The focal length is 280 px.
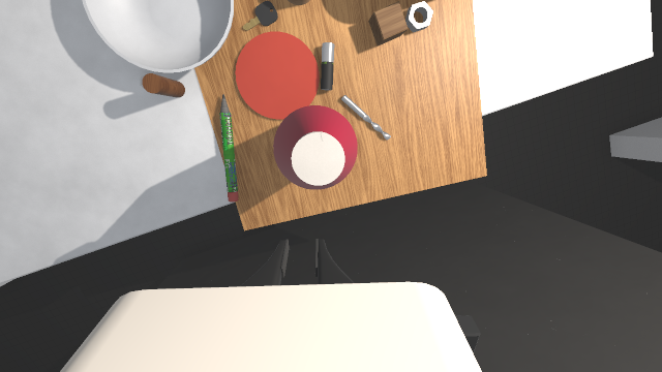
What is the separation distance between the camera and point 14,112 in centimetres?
32.4

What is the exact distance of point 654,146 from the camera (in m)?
1.07

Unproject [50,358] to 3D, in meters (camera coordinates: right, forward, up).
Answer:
(-1.255, 1.267, -0.770)

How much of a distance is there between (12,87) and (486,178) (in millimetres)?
1378

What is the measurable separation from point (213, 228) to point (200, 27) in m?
1.01

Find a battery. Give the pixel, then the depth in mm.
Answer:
[327, 66], 323 mm

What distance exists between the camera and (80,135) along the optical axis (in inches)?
13.18

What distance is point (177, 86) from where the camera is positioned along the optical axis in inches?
12.31

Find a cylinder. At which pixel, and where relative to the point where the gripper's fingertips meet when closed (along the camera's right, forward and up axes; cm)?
(162,86), offset (-15.5, 16.4, 12.3)

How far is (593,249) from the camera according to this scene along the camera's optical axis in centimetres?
50.0

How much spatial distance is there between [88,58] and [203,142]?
149 millimetres

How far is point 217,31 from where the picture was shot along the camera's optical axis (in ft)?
1.01

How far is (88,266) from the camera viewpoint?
118.5cm

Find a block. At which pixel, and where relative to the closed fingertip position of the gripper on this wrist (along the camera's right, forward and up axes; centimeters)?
(388, 23), offset (7.3, 18.6, 19.9)

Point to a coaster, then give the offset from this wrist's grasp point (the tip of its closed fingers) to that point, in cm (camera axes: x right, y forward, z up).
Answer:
[276,74], offset (-5.2, 21.3, 15.4)

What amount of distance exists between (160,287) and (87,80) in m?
0.88

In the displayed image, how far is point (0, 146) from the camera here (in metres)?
0.33

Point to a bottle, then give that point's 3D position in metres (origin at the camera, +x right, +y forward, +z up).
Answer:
(314, 149), at (-0.009, 0.157, 0.020)

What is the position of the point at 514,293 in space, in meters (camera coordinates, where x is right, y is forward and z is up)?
(0.302, 0.465, -0.178)

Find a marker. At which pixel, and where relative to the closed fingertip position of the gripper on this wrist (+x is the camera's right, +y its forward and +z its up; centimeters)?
(229, 151), offset (-11.0, 22.1, 6.5)

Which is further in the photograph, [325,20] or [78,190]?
[78,190]

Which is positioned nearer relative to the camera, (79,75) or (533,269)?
(79,75)
